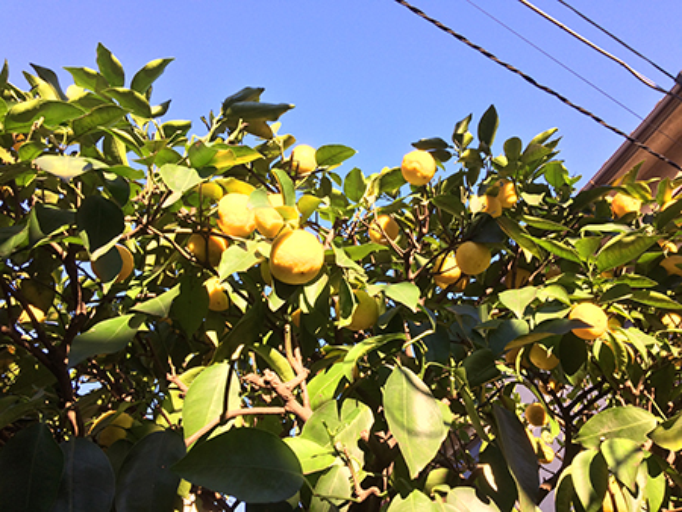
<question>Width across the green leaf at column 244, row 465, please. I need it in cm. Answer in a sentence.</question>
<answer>In reality, the green leaf at column 244, row 465 is 7 centimeters wide.</answer>
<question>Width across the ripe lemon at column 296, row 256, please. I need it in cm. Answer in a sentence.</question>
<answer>In reality, the ripe lemon at column 296, row 256 is 6 centimeters wide.</answer>
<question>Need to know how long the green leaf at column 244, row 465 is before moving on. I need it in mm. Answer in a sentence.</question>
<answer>The physical length of the green leaf at column 244, row 465 comes to roughly 119 millimeters.</answer>
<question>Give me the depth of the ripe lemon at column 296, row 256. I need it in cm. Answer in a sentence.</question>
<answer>The ripe lemon at column 296, row 256 has a depth from the camera of 76 centimeters.</answer>
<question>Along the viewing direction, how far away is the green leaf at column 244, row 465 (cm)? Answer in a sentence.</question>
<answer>The camera sees the green leaf at column 244, row 465 at a depth of 67 centimeters.</answer>
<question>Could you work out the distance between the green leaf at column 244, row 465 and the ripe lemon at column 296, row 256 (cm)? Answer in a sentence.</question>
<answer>The straight-line distance between the green leaf at column 244, row 465 and the ripe lemon at column 296, row 256 is 23 centimeters.</answer>
